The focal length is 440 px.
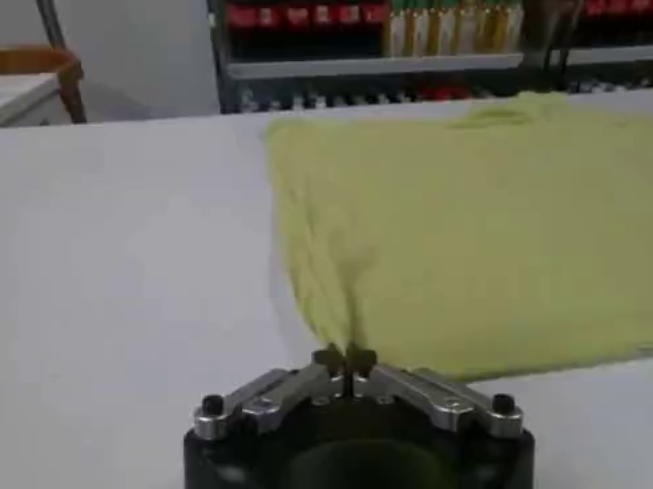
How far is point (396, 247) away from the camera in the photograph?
1.053 feet

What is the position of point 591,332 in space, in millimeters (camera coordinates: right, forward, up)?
(149, 248, -50)

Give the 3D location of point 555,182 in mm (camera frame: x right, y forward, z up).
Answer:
(213, 412, 58)

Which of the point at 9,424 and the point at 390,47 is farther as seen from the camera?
the point at 390,47

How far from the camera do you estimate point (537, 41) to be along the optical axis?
50.57 inches

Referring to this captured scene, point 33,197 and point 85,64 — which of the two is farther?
point 85,64

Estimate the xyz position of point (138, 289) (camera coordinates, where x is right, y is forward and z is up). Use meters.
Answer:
(-0.123, 0.285, -0.029)

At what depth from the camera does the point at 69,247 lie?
32.7 centimetres

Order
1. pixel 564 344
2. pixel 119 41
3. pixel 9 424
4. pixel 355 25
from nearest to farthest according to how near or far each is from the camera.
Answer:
pixel 9 424, pixel 564 344, pixel 355 25, pixel 119 41

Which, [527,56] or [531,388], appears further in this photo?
[527,56]

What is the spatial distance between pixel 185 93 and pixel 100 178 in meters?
1.496

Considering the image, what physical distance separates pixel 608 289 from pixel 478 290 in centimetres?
8.3

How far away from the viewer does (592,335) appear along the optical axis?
0.246 meters

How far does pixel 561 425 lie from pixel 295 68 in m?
1.211

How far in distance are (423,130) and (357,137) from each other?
8.5 cm

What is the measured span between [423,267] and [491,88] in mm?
1455

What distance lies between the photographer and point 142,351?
238mm

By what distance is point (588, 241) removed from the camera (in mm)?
326

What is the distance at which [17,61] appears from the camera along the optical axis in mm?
1394

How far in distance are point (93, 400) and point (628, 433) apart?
0.249 metres

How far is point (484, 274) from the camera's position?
293 millimetres

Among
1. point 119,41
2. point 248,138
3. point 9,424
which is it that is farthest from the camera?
point 119,41

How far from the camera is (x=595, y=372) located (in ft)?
0.735
